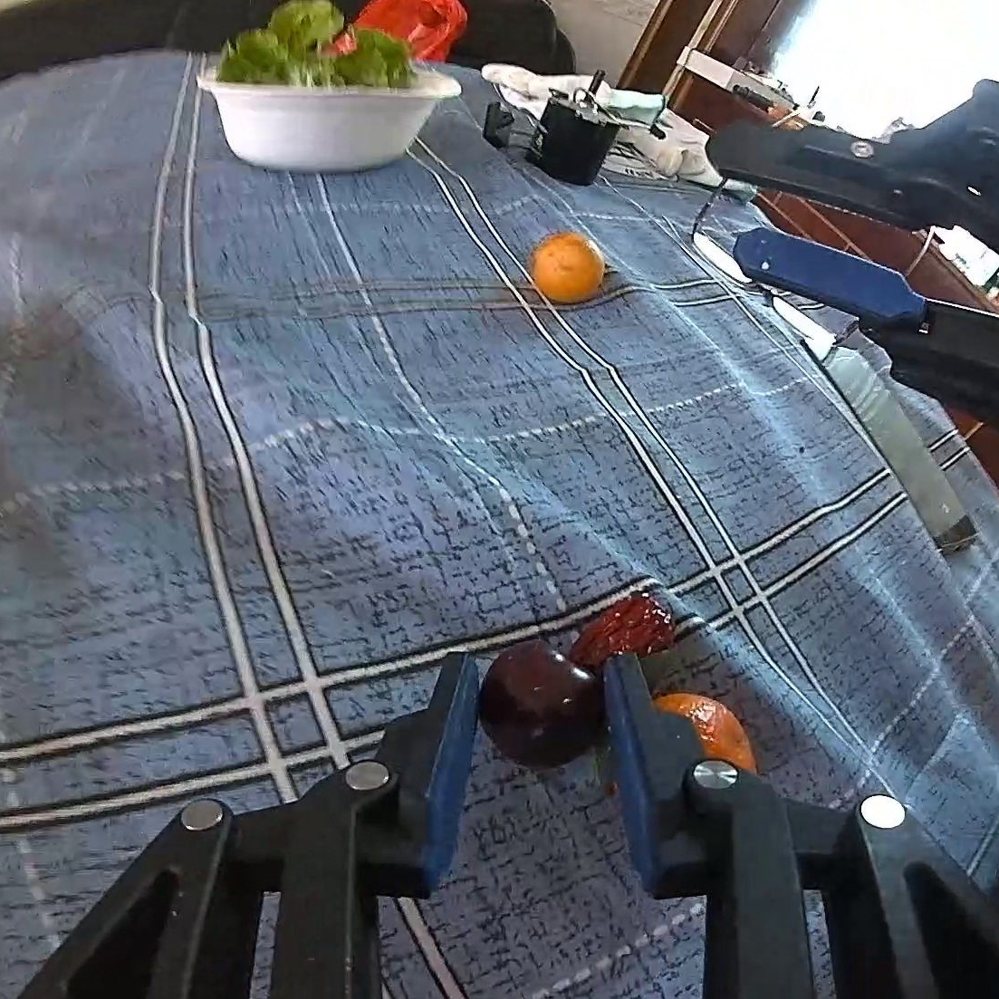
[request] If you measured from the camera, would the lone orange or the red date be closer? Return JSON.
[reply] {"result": "red date"}
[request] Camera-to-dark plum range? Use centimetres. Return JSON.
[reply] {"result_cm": 11.3}
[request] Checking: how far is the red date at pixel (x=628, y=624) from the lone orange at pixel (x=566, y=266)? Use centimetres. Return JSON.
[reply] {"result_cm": 16.7}
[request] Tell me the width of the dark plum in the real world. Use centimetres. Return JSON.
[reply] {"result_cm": 2.9}
